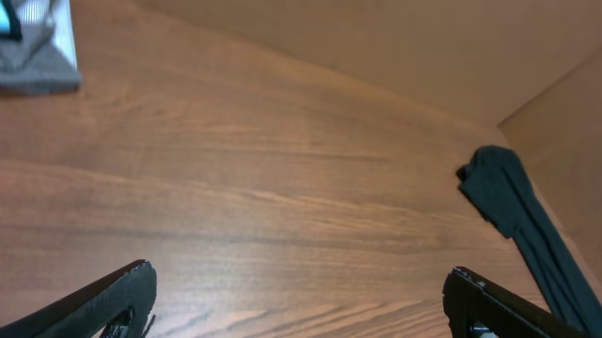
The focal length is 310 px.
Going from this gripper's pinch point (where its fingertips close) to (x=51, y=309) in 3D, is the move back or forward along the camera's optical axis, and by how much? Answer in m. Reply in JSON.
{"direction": "back", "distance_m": 0.033}

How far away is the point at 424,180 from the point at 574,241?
1.729 feet

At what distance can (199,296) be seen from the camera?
0.34m

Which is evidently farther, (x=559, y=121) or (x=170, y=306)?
(x=559, y=121)

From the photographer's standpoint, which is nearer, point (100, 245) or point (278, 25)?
point (100, 245)

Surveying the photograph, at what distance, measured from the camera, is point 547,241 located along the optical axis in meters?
0.74

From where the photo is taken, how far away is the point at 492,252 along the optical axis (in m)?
0.63

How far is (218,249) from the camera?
37.5cm

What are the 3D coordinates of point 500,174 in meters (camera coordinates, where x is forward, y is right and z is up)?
(0.842, 0.554, -0.013)

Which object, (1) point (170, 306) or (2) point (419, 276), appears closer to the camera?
(1) point (170, 306)

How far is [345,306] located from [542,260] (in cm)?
56.6

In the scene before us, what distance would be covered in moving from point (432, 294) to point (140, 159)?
0.48m

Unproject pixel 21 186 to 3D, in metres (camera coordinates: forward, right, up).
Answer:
(0.316, -0.293, -0.018)

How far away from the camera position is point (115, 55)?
0.47 metres

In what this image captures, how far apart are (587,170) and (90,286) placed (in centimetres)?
111.1

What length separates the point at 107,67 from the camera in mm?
449

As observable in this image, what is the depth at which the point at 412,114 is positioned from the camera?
0.81 meters

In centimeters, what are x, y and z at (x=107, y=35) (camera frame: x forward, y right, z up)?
(48.2, -30.9, 21.5)

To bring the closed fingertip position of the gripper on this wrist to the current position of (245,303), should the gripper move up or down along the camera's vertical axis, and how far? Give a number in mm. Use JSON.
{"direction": "down", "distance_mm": 123}

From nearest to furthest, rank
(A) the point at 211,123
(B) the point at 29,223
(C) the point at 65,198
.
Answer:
(B) the point at 29,223 → (C) the point at 65,198 → (A) the point at 211,123

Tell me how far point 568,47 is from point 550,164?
0.33 meters

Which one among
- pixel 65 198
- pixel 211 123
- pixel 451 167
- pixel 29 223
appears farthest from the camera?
pixel 451 167

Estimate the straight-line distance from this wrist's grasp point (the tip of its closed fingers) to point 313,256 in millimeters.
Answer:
348

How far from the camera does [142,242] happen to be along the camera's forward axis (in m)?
0.34

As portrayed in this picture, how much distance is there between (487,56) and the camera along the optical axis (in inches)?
30.81

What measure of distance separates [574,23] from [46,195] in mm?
1092

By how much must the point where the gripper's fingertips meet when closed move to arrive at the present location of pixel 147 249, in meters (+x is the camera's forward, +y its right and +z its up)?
(0.243, -0.171, -0.055)
